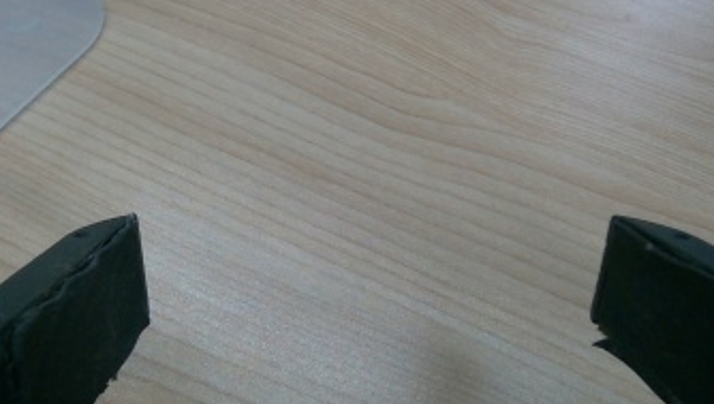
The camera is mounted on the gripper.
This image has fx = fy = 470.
Kindly provide the distance between pixel [627, 193] and pixel [328, 240]. Give it in centimeters. No need to be exact.
I'd say 11 centimeters.

Give me the range from the camera to pixel [475, 146]. Give it in centimeters. No need to be exact.
Pixel [475, 146] sits about 17 centimeters away.

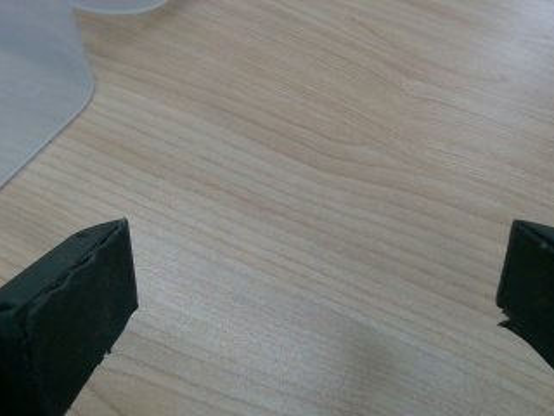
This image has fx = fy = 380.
Kindly provide the distance between pixel [445, 383] and pixel [215, 80]. Give it in centimeters. No need to be exact.
I'd say 16 centimeters.

Give me the range from the camera to pixel [215, 80]. Give it in centimeters. No need to be exact.
Pixel [215, 80] sits about 19 centimeters away.

